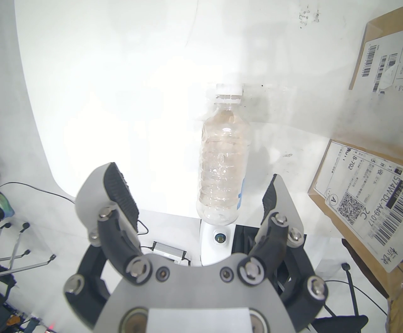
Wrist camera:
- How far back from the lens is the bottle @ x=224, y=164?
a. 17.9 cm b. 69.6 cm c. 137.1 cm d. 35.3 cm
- a
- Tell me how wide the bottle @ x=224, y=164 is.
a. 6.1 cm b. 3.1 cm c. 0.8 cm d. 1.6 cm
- a
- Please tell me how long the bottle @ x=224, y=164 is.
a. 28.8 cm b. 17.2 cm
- b
